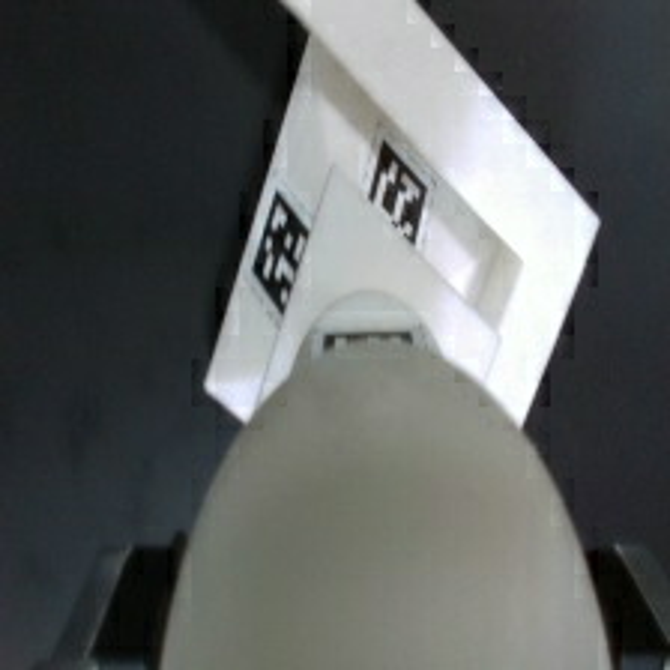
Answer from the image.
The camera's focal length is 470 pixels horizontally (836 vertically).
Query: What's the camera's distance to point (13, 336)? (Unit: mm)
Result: Its depth is about 189 millimetres.
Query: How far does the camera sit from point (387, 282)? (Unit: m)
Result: About 0.130 metres.
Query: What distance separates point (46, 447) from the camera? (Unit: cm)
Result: Roughly 19.7 centimetres from the viewpoint.
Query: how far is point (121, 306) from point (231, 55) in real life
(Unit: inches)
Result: About 2.8 inches.
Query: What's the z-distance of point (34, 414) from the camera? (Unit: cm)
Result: That's 19.4 centimetres.
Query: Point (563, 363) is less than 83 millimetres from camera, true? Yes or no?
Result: No.
